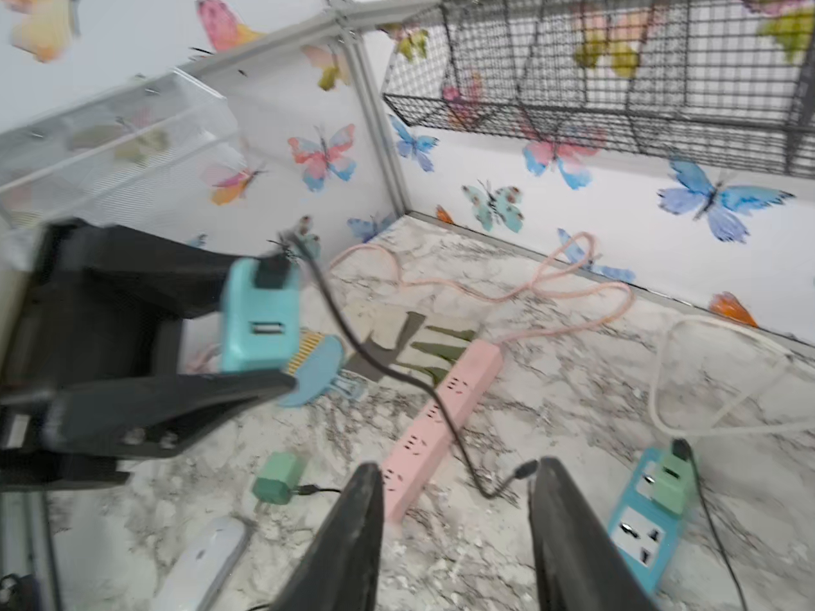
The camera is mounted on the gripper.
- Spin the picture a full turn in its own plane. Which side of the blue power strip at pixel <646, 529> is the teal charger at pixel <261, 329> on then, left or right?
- Left.
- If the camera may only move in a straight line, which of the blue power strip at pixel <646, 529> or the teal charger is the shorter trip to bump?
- The teal charger.
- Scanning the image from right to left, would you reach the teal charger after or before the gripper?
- After.
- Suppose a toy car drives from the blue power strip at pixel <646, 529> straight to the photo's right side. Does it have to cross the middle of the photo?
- No.
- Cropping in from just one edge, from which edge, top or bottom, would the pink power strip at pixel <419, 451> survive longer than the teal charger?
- Top.
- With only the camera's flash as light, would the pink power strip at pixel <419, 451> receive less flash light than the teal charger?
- Yes.
